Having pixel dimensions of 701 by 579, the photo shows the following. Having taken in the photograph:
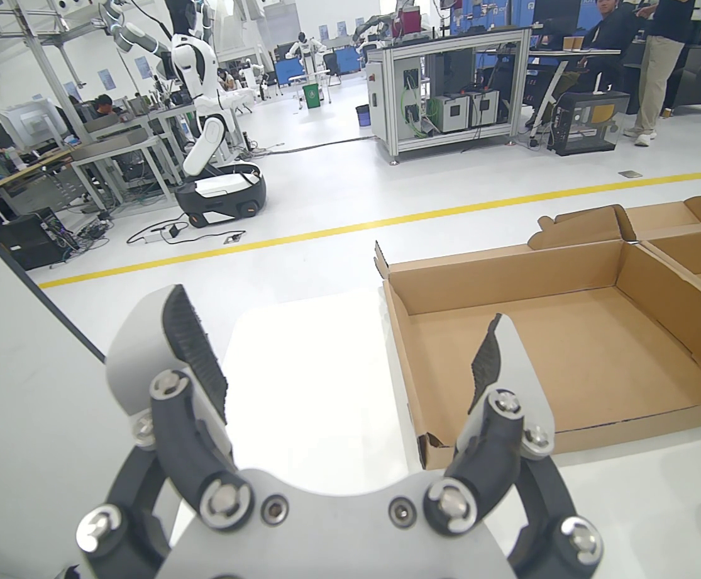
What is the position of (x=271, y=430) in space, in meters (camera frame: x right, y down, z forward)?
(-0.087, 0.156, 0.322)

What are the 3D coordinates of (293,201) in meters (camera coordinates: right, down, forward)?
(-0.504, -0.781, 2.689)

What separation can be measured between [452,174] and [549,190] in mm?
748

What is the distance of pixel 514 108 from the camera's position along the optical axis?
9.208 ft

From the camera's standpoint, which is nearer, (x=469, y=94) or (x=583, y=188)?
(x=583, y=188)

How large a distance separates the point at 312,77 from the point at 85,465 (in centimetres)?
866.1

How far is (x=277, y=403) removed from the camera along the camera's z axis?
0.349 metres

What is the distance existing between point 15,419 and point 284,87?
30.860 feet

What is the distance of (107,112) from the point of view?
11.695 ft

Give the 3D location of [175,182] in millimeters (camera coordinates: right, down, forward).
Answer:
(-1947, -1191, 3265)

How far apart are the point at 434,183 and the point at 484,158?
644mm

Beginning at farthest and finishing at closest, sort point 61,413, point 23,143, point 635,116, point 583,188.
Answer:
point 635,116 > point 23,143 > point 583,188 > point 61,413

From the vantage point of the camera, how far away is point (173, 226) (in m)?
2.547

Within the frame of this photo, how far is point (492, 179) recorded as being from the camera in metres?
2.425

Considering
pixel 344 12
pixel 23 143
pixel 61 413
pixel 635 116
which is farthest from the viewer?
pixel 344 12

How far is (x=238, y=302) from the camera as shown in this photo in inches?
67.68

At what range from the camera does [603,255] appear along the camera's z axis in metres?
0.393

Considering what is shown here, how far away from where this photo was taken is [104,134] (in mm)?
3056

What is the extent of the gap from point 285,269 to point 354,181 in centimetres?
134.7

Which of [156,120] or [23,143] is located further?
[156,120]

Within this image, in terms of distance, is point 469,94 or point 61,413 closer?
point 61,413

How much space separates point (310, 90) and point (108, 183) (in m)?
5.139

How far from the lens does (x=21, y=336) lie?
1.166 feet
